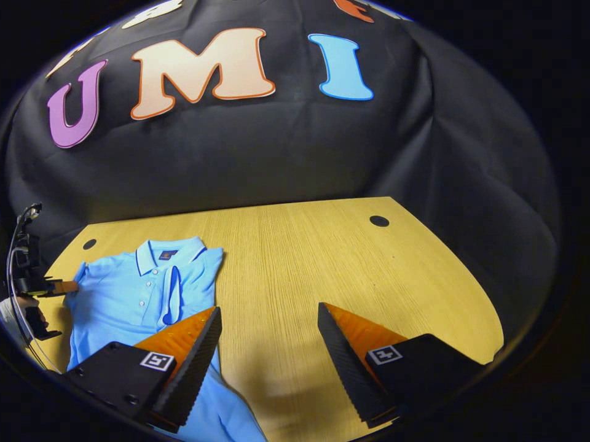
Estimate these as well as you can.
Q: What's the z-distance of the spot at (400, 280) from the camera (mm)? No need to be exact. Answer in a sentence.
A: The camera depth at the spot at (400, 280) is 296 mm.
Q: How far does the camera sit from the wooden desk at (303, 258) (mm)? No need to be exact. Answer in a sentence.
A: Along the camera's viewing axis, the wooden desk at (303, 258) is 350 mm out.
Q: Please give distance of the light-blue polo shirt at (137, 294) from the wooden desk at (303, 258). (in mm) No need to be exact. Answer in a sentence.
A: The light-blue polo shirt at (137, 294) and the wooden desk at (303, 258) are 312 mm apart.
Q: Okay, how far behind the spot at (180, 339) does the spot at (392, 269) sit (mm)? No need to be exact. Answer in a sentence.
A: From the viewpoint, the spot at (392, 269) is farther than the spot at (180, 339) by approximately 242 mm.
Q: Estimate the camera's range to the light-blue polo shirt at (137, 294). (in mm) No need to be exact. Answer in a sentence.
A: The light-blue polo shirt at (137, 294) sits 233 mm from the camera.
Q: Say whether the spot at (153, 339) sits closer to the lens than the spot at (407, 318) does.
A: yes
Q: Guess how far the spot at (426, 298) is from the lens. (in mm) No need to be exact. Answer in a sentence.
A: The distance between the lens and the spot at (426, 298) is 257 mm.
